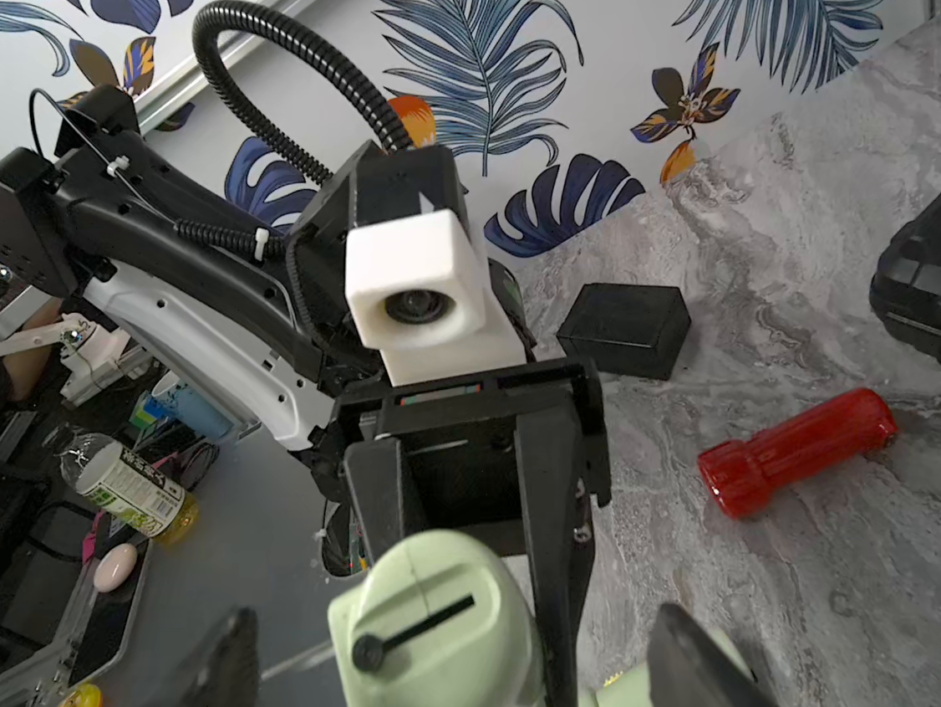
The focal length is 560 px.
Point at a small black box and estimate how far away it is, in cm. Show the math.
Position in the image: (625, 328)
Opposite edges: (565, 318), (686, 337)
Size in pixels = sqrt((686 - 565)^2 + (337 - 318)^2) = 122 px
Real size ≈ 11.3 cm
Depth = focal length * real size / size in pixels = 560 * 11.3 / 122 = 51.9 cm
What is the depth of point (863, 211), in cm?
52.4
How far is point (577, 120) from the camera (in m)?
0.724
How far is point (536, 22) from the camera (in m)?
0.654
